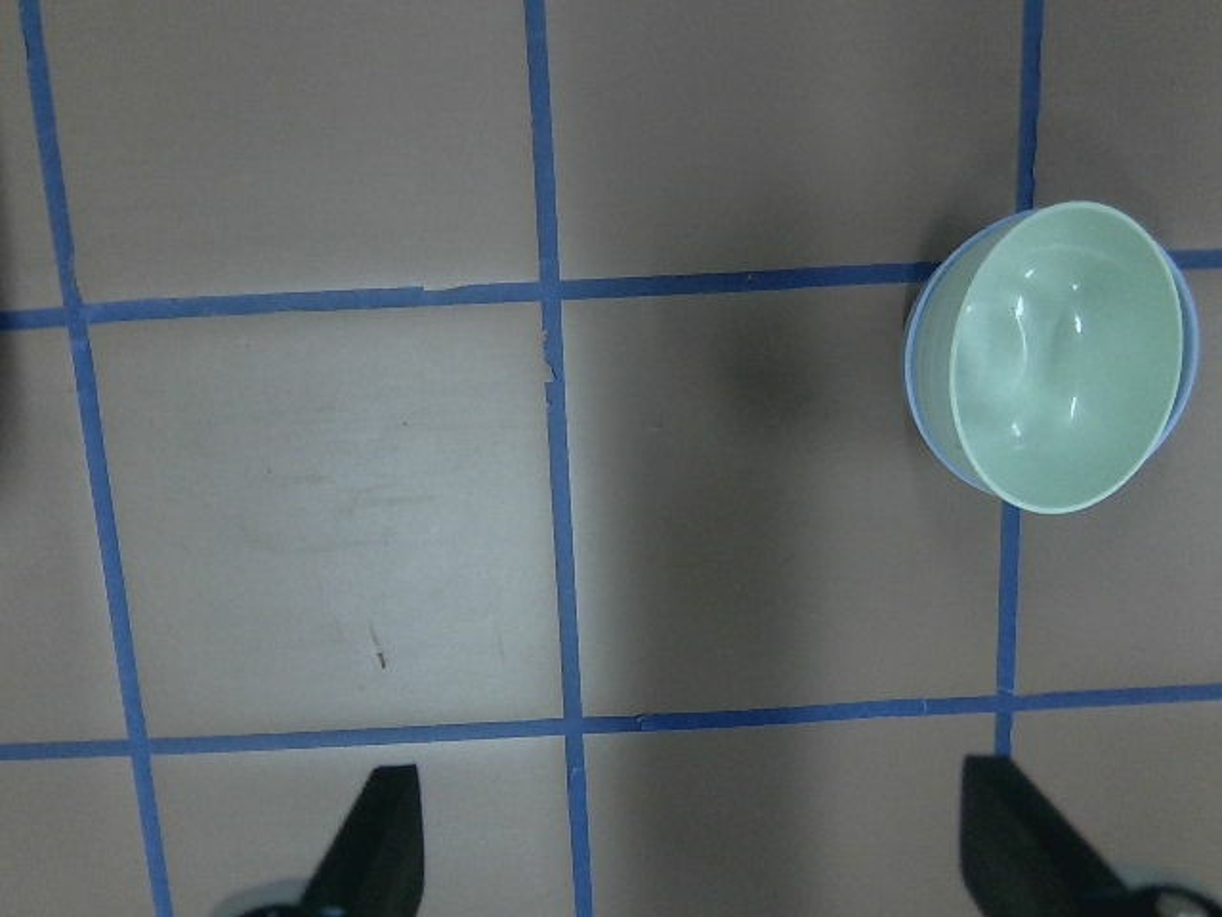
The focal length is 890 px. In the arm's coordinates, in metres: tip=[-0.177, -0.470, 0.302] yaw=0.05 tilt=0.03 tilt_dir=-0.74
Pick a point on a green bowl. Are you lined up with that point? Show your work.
Green bowl: pixel (1064, 352)
Going straight down, the gripper lands at: (631, 491)
Offset right in the image ≈ 0.217 m
Offset up in the image ≈ 0.068 m
Image right, in the arm's axes = (cos(yaw), sin(yaw)) = (cos(0.05), sin(0.05)) = (0.999, 0.050)
Image up, in the arm's axes = (-sin(yaw), cos(yaw)) = (-0.050, 0.999)
Move = offset right · image right + offset up · image up = 0.217 · (0.999, 0.050) + 0.068 · (-0.050, 0.999) = (0.213, 0.079) m
New position = tip + move = (-0.177, -0.470) + (0.213, 0.079) = (0.036, -0.391) m
Length of the move = √(0.213² + 0.079²) = 0.227 m
Lined up (within 0.02 m)? 0.227 ≥ 0.02, so no
